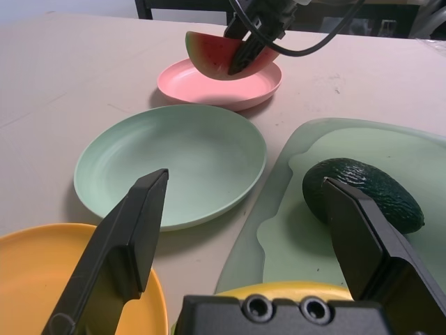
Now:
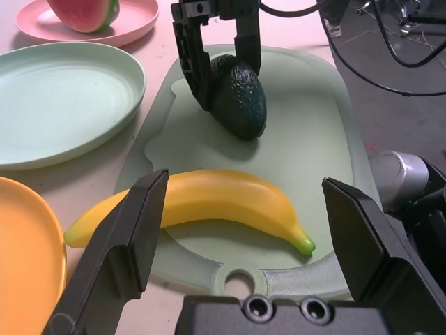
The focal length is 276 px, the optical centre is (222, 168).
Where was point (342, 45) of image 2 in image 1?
out of view
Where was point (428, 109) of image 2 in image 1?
out of view
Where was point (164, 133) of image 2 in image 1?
[278, 216]
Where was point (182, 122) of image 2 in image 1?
[298, 206]
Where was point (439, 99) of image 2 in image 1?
out of view
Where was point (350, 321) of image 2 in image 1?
on the gripper
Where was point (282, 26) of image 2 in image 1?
[417, 103]
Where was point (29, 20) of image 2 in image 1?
[168, 81]
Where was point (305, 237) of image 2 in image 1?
out of view
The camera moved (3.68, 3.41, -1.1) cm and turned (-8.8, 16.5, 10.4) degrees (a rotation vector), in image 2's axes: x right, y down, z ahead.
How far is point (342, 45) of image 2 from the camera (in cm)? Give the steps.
Match in image 1: out of view, so can't triangulate
Depth ~ 215.0 cm
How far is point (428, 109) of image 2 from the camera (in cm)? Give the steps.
Match in image 1: out of view, so can't triangulate
Depth ~ 160.0 cm
